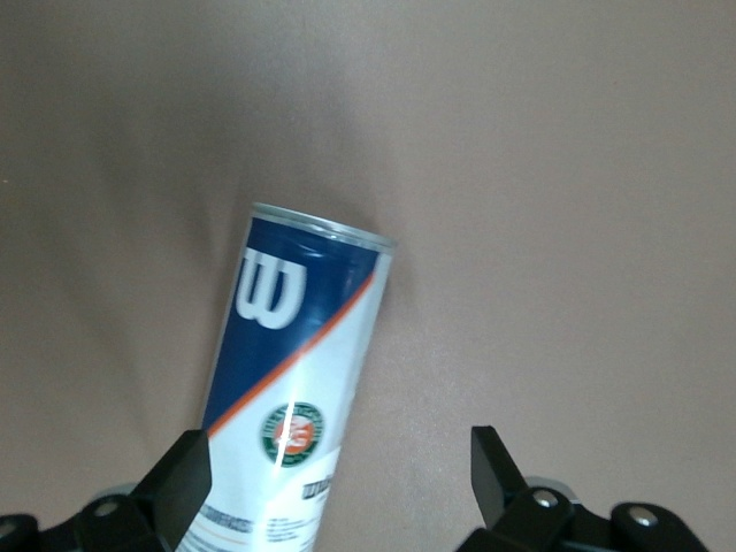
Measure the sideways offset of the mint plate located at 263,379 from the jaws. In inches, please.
Not in this picture
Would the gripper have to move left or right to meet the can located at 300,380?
left
